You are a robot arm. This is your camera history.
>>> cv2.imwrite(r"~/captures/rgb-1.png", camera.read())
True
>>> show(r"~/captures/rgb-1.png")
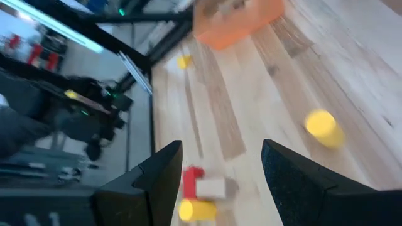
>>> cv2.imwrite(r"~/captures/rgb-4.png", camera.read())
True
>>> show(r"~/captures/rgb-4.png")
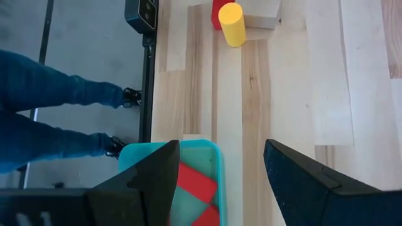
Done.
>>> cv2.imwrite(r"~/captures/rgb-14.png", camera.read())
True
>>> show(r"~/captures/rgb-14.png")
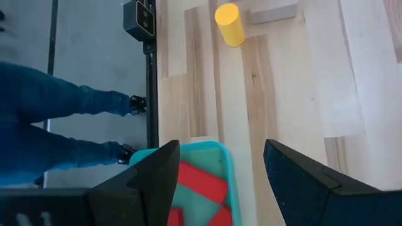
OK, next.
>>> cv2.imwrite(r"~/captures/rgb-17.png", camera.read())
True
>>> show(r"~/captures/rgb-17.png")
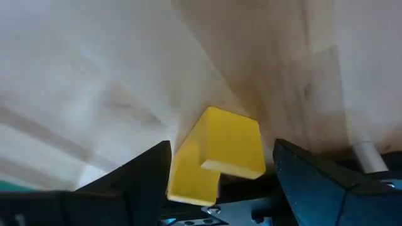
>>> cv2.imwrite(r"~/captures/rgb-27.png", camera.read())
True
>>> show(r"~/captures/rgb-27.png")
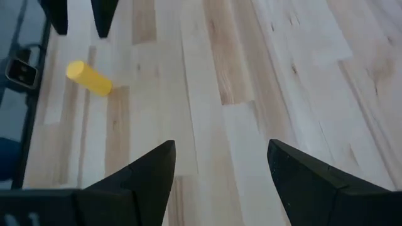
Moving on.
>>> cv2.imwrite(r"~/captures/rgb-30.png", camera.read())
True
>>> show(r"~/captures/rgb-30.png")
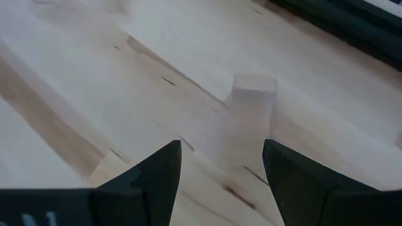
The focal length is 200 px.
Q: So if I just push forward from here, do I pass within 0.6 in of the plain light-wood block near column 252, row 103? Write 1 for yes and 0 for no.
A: 0
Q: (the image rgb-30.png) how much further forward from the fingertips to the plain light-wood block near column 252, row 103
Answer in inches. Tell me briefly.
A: About 2.4 in.
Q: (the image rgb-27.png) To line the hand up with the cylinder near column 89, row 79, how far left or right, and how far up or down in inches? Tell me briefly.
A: Correction is 6.8 in to the left and 0.1 in up.
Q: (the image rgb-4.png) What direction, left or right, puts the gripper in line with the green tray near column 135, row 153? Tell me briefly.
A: I'm going with left.
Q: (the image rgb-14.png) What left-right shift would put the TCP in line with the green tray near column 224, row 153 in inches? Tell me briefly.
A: Close to 0.8 in to the right.
